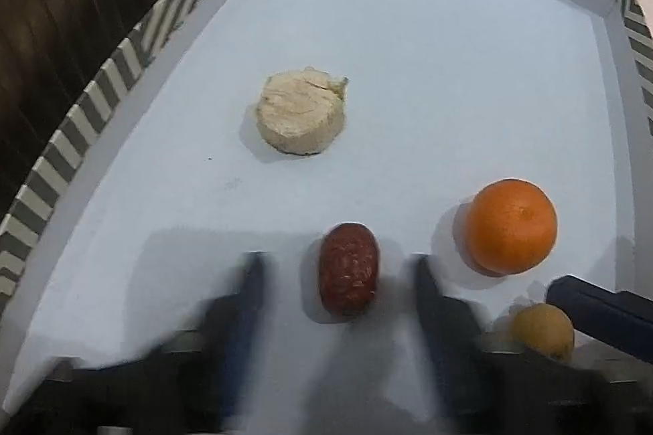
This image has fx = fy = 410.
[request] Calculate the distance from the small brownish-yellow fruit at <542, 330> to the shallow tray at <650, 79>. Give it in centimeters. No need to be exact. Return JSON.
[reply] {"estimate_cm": 15}
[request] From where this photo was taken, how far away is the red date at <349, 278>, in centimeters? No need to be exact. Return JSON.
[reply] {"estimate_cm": 12}
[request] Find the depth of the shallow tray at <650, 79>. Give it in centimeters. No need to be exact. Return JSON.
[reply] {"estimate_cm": 17}
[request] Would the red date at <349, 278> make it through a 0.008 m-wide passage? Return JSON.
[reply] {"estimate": false}
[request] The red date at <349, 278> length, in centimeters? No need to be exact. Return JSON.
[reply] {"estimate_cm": 3}
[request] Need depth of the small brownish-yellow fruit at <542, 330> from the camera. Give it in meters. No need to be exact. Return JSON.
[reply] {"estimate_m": 0.11}
